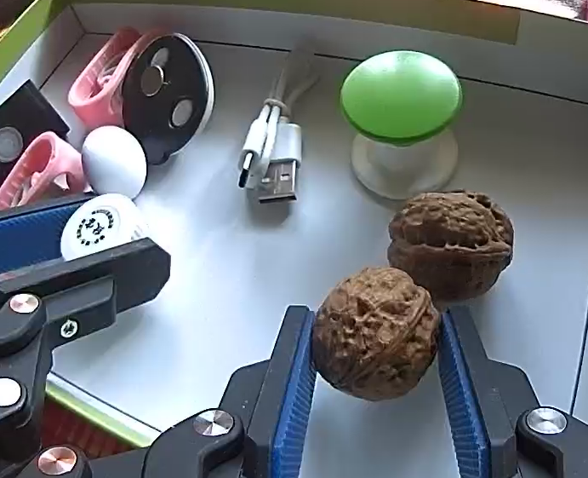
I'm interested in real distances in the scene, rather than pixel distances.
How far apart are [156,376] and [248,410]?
0.06 m

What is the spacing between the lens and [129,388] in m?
0.14

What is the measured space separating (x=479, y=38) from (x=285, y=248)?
0.297ft

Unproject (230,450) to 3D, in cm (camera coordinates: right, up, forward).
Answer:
(-1.1, -3.4, 7.9)

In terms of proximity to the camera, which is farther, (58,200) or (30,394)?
(58,200)

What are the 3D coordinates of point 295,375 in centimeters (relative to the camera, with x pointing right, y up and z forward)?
(0.0, -2.6, 9.8)

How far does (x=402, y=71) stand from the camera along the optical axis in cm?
13.6

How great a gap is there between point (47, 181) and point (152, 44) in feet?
0.21

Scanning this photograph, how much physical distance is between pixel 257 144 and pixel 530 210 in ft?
0.27

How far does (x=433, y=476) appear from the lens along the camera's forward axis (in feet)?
0.38

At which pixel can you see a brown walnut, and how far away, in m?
(373, 344), 0.105 m

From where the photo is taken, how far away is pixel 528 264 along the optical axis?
0.441ft

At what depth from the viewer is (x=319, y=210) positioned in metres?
0.16

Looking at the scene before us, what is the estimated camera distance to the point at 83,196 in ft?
0.51

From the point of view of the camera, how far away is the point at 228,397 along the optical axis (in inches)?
3.68

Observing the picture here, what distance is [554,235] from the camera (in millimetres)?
137

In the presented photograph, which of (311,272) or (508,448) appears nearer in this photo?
(508,448)
